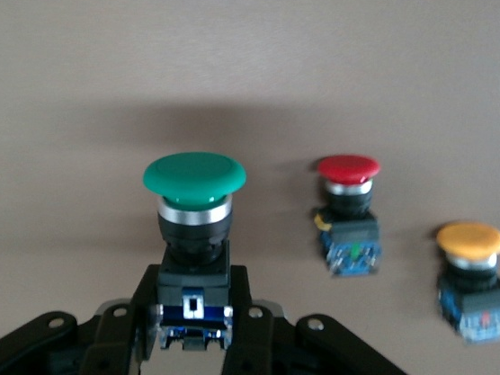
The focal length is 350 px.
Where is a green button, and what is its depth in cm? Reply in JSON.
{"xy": [194, 181], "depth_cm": 13.0}
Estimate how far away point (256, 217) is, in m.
0.253
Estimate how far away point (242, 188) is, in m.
0.249
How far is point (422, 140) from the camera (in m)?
0.242
